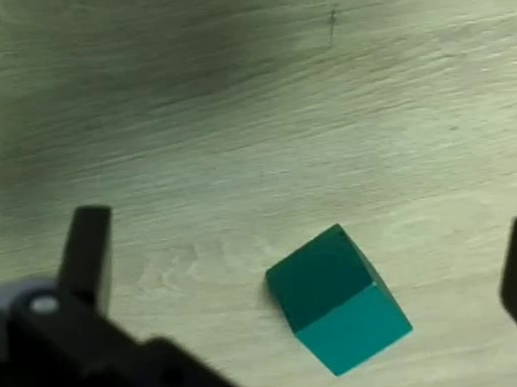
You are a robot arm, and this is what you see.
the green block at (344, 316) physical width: 52 mm
